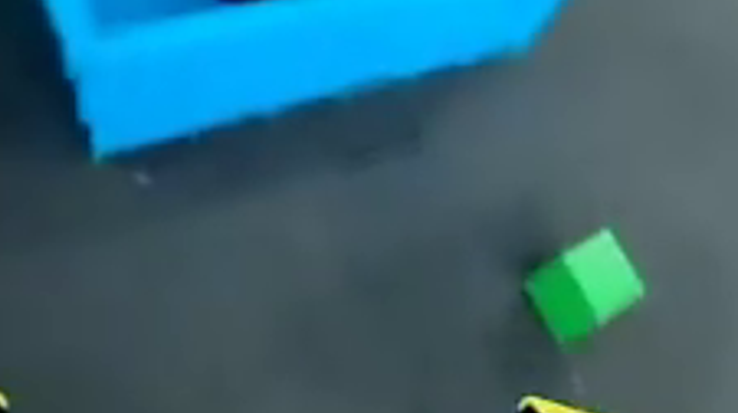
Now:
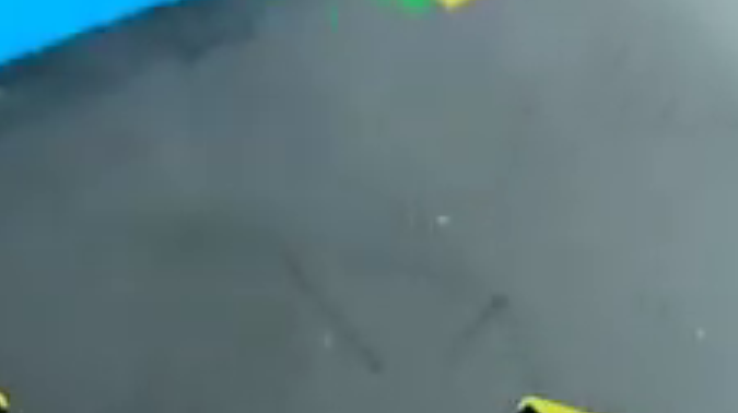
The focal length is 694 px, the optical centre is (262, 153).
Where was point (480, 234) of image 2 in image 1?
[603, 401]
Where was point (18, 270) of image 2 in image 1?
[135, 379]
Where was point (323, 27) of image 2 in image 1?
[493, 145]
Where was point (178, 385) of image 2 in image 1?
out of view
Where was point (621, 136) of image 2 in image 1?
out of view
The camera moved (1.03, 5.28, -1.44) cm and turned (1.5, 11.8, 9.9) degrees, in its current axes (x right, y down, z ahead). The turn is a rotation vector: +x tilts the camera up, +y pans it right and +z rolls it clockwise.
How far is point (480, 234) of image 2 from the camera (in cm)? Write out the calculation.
In image 1: (603, 401)
Lens distortion: too large to triangulate
Depth by eye ≈ 28.2 cm
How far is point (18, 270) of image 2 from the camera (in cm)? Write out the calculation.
In image 1: (135, 379)
Lens distortion: too large to triangulate
Depth by eye ≈ 22.4 cm
